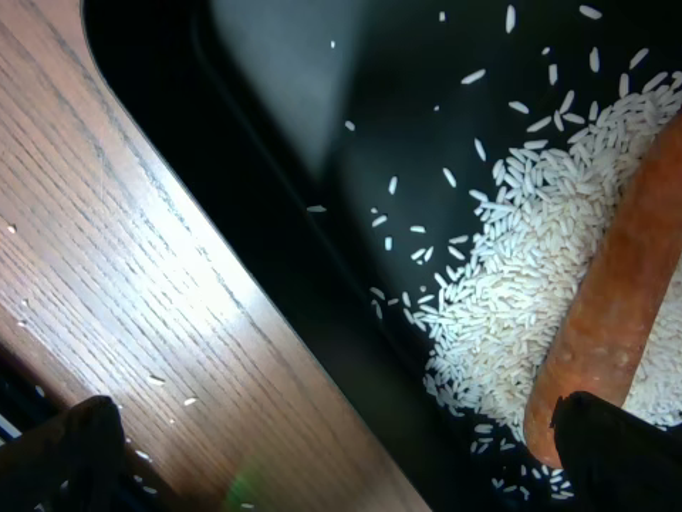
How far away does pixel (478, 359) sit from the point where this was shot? About 18.1 cm.
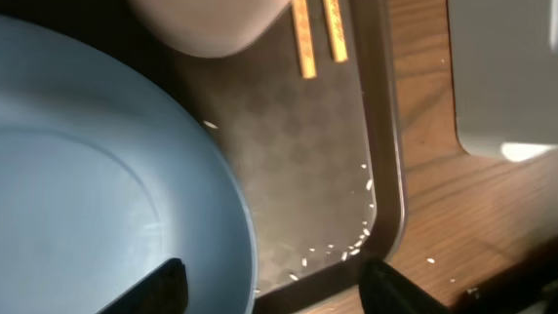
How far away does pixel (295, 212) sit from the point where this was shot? About 19.9 cm.
